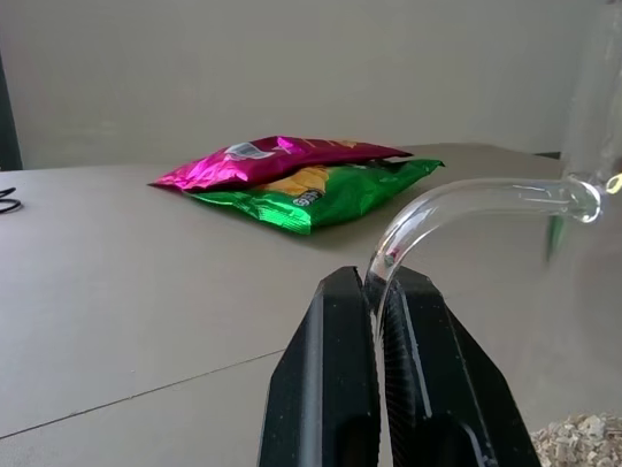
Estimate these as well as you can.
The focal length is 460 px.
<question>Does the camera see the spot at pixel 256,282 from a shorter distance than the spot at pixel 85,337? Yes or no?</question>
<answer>No</answer>
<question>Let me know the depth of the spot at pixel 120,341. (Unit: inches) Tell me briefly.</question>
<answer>Its depth is about 7.8 inches.</answer>
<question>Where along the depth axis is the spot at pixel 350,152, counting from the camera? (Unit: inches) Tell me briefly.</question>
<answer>Roughly 16.4 inches from the viewpoint.</answer>
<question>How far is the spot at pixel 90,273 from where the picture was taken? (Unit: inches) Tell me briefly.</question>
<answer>I'd say 10.1 inches.</answer>
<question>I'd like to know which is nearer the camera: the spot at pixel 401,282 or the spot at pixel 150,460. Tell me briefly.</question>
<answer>Looks like the spot at pixel 401,282.</answer>
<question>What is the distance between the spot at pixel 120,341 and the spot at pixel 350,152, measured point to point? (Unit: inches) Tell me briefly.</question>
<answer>The distance is about 10.9 inches.</answer>
